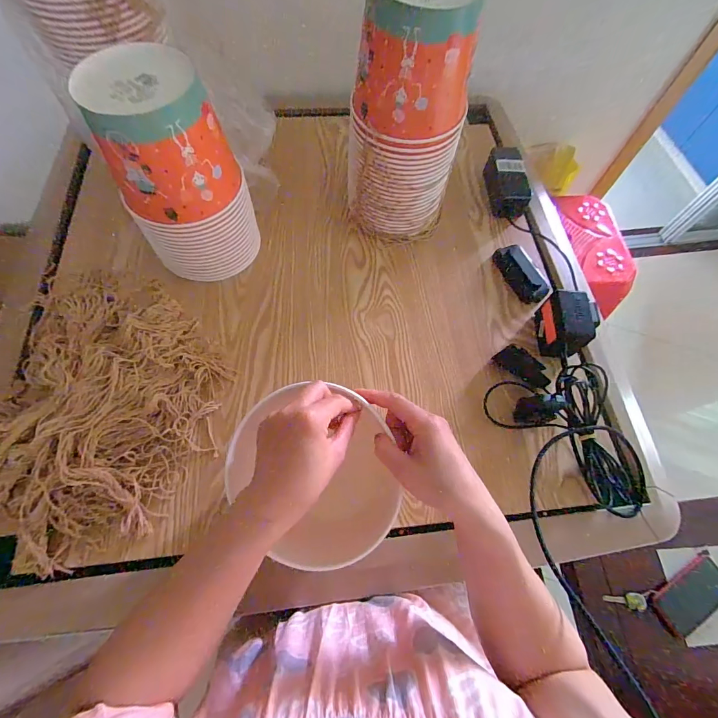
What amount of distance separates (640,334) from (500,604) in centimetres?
146.9

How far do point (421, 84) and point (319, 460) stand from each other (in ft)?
1.449

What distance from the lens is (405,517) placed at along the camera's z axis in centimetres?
45.2

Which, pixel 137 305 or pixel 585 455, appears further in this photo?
pixel 137 305

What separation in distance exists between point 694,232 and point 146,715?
2324mm

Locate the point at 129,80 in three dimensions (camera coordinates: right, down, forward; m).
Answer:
(-0.251, -0.305, 0.399)

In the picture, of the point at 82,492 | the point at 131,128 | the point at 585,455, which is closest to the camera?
the point at 131,128

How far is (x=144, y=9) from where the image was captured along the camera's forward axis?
0.472 meters

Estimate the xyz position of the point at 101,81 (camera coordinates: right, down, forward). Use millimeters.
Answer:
(-274, -295, 388)

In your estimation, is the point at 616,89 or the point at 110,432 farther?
the point at 616,89

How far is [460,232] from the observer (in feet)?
2.132

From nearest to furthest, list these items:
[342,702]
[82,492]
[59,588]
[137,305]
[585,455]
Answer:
[342,702], [82,492], [585,455], [137,305], [59,588]

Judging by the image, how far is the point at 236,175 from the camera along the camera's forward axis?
49.5cm

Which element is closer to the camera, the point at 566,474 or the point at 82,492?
the point at 82,492

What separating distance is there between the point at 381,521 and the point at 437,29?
0.563 metres

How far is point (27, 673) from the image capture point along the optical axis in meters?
0.563

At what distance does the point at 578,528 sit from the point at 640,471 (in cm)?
11.1

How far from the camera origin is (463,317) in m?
0.579

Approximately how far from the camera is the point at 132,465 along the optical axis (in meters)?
0.439

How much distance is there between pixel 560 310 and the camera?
516 millimetres

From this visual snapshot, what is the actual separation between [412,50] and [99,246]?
538mm

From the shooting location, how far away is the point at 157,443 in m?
0.457

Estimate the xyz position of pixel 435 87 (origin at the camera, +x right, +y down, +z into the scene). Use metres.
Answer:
(0.091, -0.325, 0.437)
